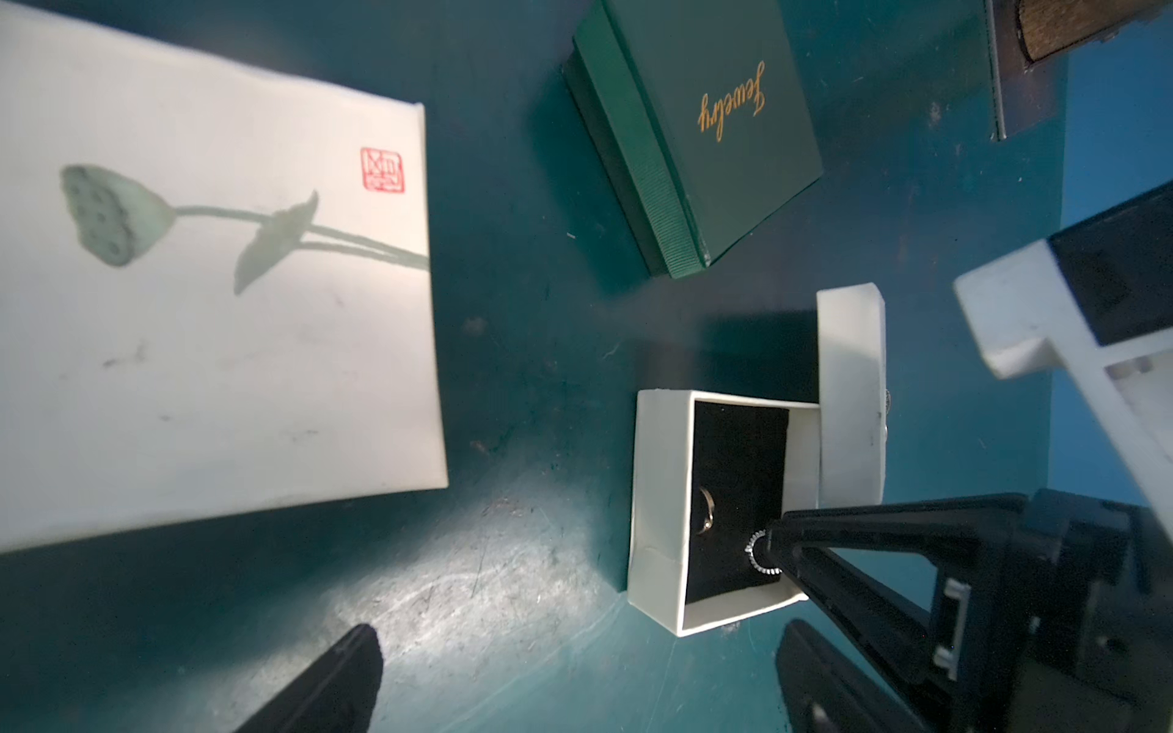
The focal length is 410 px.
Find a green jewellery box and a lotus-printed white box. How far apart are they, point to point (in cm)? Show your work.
Green jewellery box: pixel (682, 77), depth ≈ 13.6 cm
Lotus-printed white box: pixel (217, 339), depth ≈ 8.1 cm
Offset across the image ≈ 13.7 cm
Depth offset = 13.6 − 8.1 = 5.5 cm
Straight-line distance = √(offset across the image² + depth offset²) = √(13.7² + 5.5²) = 14.8 cm
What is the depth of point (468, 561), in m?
0.143
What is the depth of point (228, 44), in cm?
10.7
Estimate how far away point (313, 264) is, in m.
0.089
